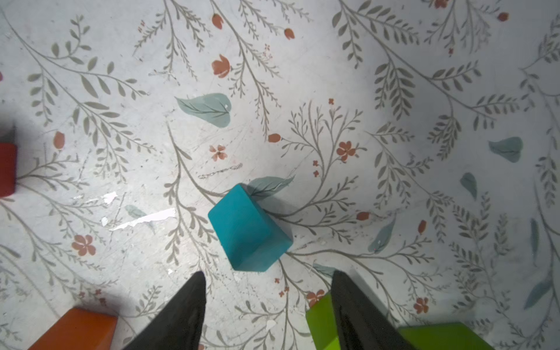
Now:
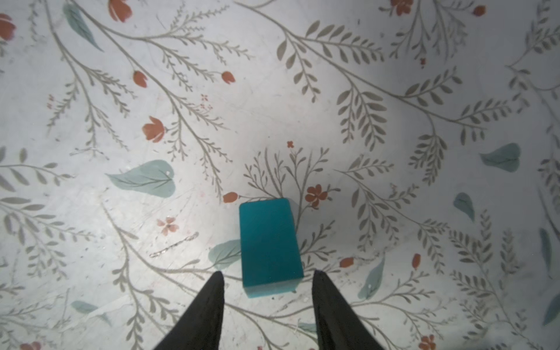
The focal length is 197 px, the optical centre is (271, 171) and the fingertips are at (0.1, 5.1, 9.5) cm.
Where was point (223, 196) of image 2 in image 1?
[268, 135]
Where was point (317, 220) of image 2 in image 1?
[343, 172]
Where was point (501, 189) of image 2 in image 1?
[502, 176]
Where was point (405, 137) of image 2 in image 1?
[427, 114]
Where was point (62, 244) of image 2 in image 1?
[127, 151]
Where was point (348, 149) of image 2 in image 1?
[378, 115]
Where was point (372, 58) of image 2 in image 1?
[409, 40]
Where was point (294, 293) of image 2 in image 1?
[314, 235]
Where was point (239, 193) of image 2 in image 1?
[282, 135]
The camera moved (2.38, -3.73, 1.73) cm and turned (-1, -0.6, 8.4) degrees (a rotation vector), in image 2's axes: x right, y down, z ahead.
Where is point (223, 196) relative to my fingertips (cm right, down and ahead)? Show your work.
In image 1: (268, 135)
Lens distortion: small, but non-square pixels can throw off triangulation
Depth by eye ≈ 11.3 cm
Right of the camera = (x - centre x) · depth / focal length = (223 - 271) · 11.3 / 197 = -2.8 cm
Down from the camera = (y - centre y) · depth / focal length = (196 - 171) · 11.3 / 197 = 1.4 cm
Offset = (right, down, depth) - fingertips = (-2.8, 1.4, 11.3) - (0.1, 5.1, 9.5) = (-2.9, -3.7, 1.8) cm
Would the fingertips close on that exact spot? no
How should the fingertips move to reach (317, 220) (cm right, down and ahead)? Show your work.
In image 1: (343, 172)
Lens distortion: small
Without the rotation = (343, 172) rotated by (1, 0.6, -8.4) degrees = (344, 158)
Shift in y = 158 - 220 = -62 px
Pixels from centre = 158 - 171 = -13 px
Depth = (focal length · move down - pixels from centre · move ahead) / shift = (197 · (-3.73) - (-13) · 1.73) / (-62) = (-734.81 - (-22.49)) / (-62) = -712.32 / (-62) = 11.5 cm
Right of the camera ≈ 2.7 cm
Down from the camera ≈ 2.7 cm
Offset = (right, down, depth) - fingertips = (2.7, 2.7, 11.5) - (0.1, 5.1, 9.5) = (2.6, -2.4, 2.0) cm
Would the fingertips close on that exact spot? no
